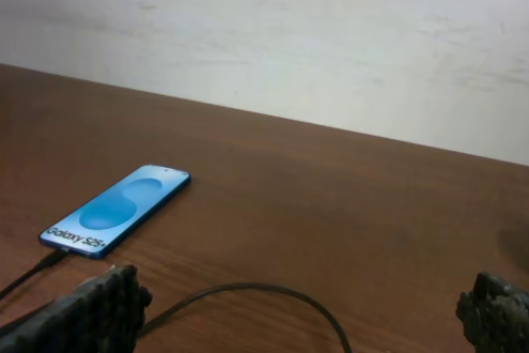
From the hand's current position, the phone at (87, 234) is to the left.
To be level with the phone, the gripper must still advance 20.6 centimeters.
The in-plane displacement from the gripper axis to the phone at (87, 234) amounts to 22.0 centimeters to the left and 13.8 centimeters down.
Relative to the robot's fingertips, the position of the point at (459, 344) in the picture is lower.
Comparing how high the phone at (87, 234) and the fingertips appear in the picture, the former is higher.
